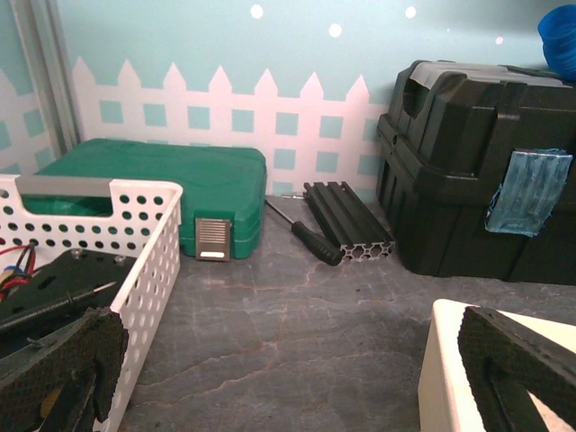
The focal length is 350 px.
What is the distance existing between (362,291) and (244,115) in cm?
29.9

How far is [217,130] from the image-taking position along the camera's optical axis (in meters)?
0.506

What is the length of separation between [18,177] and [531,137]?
0.438 metres

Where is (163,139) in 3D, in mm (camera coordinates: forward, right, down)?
(516, -192, -119)

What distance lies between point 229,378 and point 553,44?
34.2cm

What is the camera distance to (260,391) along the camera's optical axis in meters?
0.234

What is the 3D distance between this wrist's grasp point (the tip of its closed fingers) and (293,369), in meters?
0.172

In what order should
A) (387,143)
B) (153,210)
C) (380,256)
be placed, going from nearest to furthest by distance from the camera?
(153,210)
(380,256)
(387,143)

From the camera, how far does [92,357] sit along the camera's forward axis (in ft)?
0.268

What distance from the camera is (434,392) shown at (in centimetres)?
18.5

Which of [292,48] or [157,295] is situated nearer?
[157,295]

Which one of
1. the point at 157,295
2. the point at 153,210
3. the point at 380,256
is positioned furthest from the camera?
the point at 380,256

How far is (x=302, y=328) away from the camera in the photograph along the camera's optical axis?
287 millimetres

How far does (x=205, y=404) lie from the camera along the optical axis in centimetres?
22.4

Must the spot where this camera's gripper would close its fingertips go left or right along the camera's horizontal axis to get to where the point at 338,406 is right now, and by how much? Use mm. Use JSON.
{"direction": "right", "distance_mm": 29}

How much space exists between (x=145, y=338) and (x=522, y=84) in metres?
0.345

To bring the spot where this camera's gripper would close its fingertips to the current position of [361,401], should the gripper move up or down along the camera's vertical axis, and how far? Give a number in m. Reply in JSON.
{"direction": "down", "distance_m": 0.087}

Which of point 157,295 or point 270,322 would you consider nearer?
point 157,295

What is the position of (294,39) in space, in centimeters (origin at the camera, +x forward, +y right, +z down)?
(44.4, 0.1, -23.0)

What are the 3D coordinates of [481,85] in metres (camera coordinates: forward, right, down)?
(0.277, 0.149, -0.107)

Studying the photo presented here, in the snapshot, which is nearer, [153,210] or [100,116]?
[153,210]

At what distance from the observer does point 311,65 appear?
0.457m

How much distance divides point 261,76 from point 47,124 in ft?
1.013

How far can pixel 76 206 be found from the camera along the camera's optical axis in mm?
345

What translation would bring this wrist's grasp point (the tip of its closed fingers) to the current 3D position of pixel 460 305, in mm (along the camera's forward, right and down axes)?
(116, 101, 18)

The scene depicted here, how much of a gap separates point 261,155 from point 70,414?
0.421m

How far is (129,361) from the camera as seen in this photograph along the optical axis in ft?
0.702
